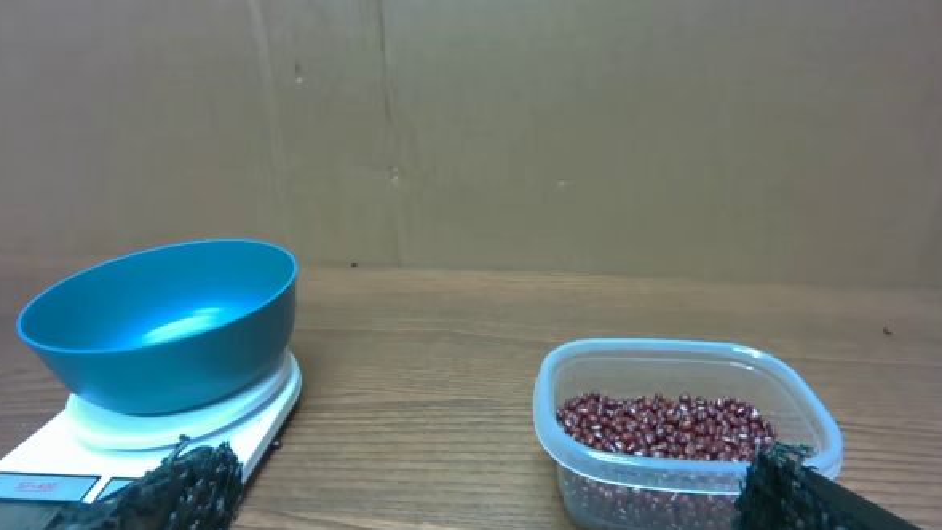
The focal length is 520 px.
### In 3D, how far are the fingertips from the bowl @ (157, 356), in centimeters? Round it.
~28 centimeters.

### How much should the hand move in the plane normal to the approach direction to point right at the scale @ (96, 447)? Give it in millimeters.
Left 250 millimeters / down 154 millimeters.

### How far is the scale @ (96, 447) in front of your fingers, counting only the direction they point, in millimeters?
~175 millimeters.

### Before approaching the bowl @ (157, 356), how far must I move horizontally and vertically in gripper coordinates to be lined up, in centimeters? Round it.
Left 19 centimeters / down 9 centimeters.

